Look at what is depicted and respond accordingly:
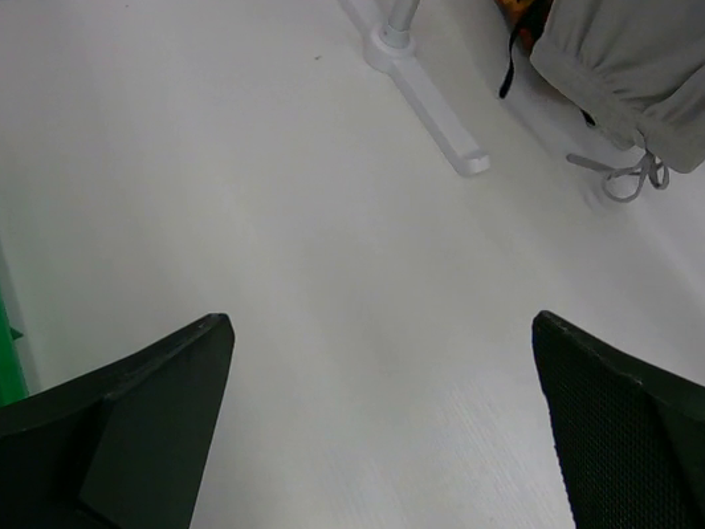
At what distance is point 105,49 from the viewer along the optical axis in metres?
0.53

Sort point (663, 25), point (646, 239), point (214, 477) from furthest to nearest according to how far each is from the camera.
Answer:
point (646, 239)
point (663, 25)
point (214, 477)

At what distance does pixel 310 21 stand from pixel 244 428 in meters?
0.45

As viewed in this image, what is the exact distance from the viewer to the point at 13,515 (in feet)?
0.22

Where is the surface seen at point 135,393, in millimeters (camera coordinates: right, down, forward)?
(-40, 24, 96)

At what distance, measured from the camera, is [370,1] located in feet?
1.96

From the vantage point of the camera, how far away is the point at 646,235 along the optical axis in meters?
0.55

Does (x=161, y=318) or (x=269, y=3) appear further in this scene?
(x=269, y=3)

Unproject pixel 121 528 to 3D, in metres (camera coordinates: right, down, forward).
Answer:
(-0.040, 0.046, 0.092)

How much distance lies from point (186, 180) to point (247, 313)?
141 mm

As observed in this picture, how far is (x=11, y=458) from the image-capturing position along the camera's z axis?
6.6cm

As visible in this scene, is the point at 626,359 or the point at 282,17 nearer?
the point at 626,359

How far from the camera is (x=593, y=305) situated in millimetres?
500

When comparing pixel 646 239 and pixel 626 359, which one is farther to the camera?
pixel 646 239

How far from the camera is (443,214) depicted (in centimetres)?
51.5

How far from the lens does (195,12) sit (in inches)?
22.39

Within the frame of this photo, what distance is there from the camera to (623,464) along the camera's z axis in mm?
91

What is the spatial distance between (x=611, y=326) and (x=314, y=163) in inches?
13.07

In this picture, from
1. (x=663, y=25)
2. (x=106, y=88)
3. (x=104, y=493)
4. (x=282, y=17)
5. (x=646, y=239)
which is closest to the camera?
(x=104, y=493)

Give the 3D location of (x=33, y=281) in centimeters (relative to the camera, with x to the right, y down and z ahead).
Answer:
(-25.6, 1.4, 42.3)

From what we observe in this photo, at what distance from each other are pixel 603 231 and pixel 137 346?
467mm

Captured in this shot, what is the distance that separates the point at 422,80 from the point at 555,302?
0.907ft

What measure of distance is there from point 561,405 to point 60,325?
402 mm
